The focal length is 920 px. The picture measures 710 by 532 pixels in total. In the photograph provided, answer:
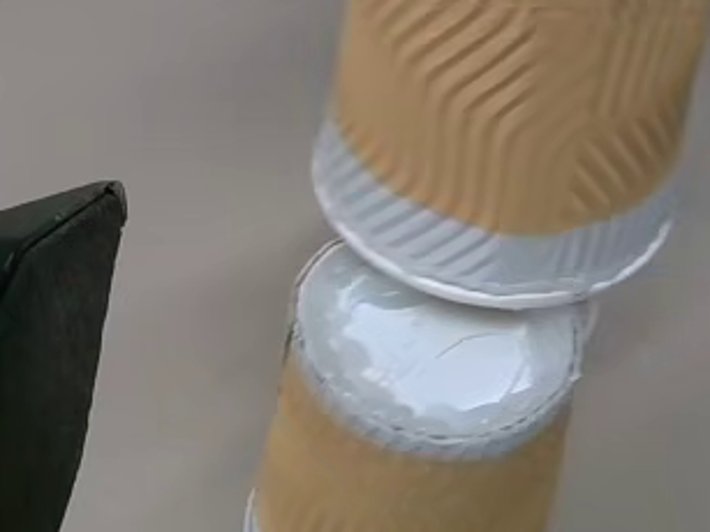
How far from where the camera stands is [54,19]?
0.340 meters

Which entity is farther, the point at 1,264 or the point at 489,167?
the point at 489,167

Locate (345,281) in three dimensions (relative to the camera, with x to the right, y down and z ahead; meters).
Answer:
(-0.002, 0.002, 0.163)

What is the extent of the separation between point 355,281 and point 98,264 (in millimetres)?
74

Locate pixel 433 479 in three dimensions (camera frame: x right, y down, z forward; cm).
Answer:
(1.3, 3.5, 15.5)

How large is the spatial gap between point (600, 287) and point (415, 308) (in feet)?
0.104

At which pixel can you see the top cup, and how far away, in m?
(526, 17), 0.118 m

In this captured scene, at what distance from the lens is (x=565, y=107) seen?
0.412 ft

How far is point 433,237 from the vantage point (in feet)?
0.473

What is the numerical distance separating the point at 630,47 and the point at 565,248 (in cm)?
3.4

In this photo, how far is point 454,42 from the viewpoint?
0.404 ft

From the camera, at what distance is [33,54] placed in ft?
1.069

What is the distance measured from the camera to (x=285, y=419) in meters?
0.169

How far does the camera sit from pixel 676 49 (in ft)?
0.412

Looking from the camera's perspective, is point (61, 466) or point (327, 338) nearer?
point (61, 466)

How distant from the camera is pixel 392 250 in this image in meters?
0.149

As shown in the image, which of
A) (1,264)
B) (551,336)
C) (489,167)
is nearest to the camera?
(1,264)
